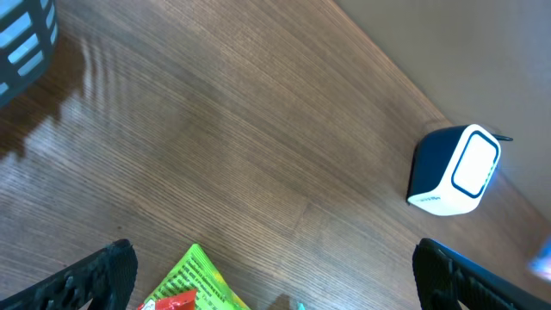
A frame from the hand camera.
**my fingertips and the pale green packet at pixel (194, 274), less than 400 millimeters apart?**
Yes.

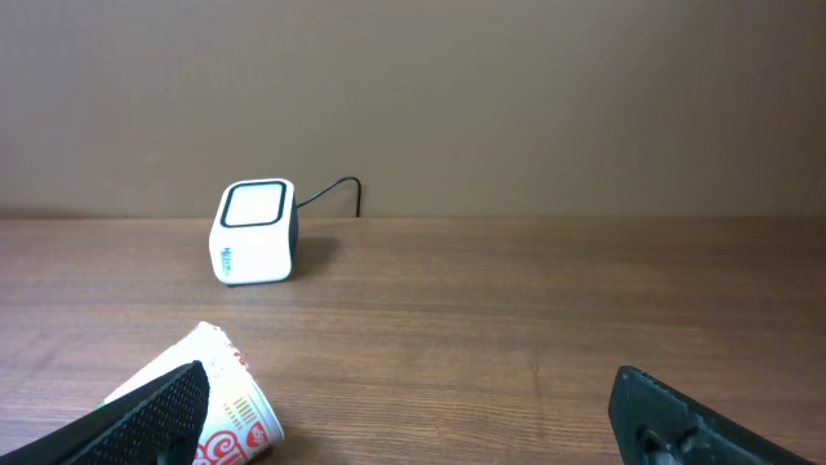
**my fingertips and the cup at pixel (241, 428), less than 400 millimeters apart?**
Yes.

